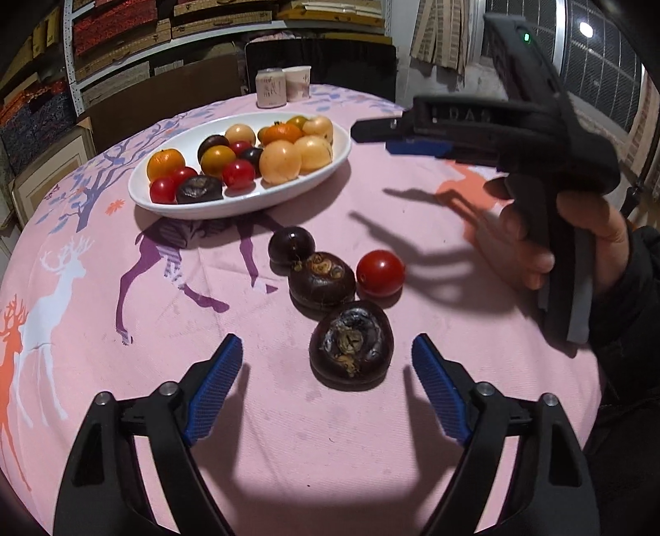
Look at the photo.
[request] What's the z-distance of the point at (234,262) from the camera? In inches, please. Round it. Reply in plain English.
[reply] Around 7 inches.
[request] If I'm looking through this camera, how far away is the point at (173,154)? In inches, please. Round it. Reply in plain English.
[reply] About 9 inches from the camera.
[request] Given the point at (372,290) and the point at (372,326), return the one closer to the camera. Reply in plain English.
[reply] The point at (372,326), I think.
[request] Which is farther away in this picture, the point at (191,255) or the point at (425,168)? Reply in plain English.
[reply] It would be the point at (425,168).
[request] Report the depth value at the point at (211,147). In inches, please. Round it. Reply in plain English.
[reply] It's roughly 9 inches from the lens.
